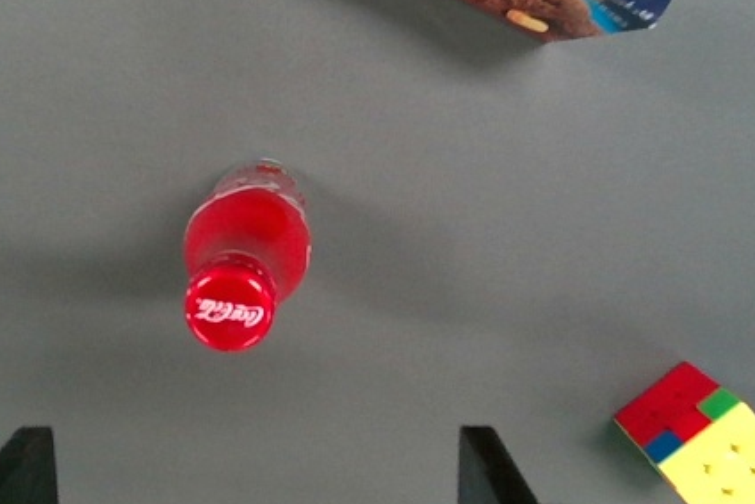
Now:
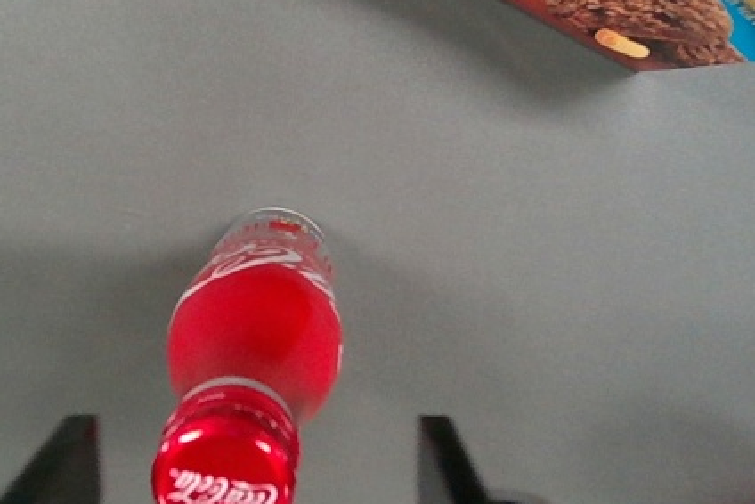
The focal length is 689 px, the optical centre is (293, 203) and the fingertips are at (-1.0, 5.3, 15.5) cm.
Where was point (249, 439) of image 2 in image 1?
[245, 279]
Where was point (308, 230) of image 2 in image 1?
[287, 173]
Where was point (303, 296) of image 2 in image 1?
[281, 209]
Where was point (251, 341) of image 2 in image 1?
[246, 231]
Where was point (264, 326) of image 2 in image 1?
[254, 223]
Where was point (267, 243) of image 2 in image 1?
[255, 177]
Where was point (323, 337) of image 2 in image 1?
[295, 236]
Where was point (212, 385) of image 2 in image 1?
[220, 253]
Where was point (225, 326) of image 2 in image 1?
[227, 223]
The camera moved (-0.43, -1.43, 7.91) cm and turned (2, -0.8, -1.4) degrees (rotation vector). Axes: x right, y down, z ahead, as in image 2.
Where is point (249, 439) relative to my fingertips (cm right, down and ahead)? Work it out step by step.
Same point in image 1: (245, 279)
Lens distortion: small
Without the rotation = (245, 279) rotated by (-2, 0.8, 1.4) degrees = (252, 302)
Disparity in y = 302 - 439 = -137 px
Pixels from centre = 302 - 203 = 99 px
Depth = (focal length × move down - pixels from centre × move ahead) / disparity = (689 × (-1.43) - 99 × 7.91) / (-137) = (-985.27 - 783.09) / (-137) = -1768.36 / (-137) = 12.9 cm
Right of the camera = (x - centre x) × depth / focal length = (249 - 293) × 12.9 / 689 = -0.8 cm
Down from the camera = (y - centre y) × depth / focal length = (439 - 203) × 12.9 / 689 = 4.4 cm
Offset = (right, down, depth) - fingertips = (-0.8, 4.4, 12.9) - (-1.0, 5.3, 15.5) = (0.2, -0.9, -2.6) cm
If I closed now, would that point be between the fingertips? maybe
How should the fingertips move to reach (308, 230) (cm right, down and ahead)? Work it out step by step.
Same point in image 1: (287, 173)
Lens distortion: small
Without the rotation = (287, 173) rotated by (-2, 0.8, 1.4) degrees = (297, 197)
Disparity in y = 197 - 230 = -33 px
Pixels from centre = 197 - 203 = -6 px
Depth = (focal length × move down - pixels from centre × move ahead) / disparity = (689 × (-1.43) - (-6) × 7.91) / (-33) = (-985.27 - (-47.46)) / (-33) = -937.81 / (-33) = 28.4 cm
Right of the camera = (x - centre x) × depth / focal length = (308 - 293) × 28.4 / 689 = 0.6 cm
Down from the camera = (y - centre y) × depth / focal length = (230 - 203) × 28.4 / 689 = 1.1 cm
Offset = (right, down, depth) - fingertips = (0.6, 1.1, 28.4) - (-1.0, 5.3, 15.5) = (1.6, -4.2, 12.9) cm
If I closed now, would that point be between the fingertips? no
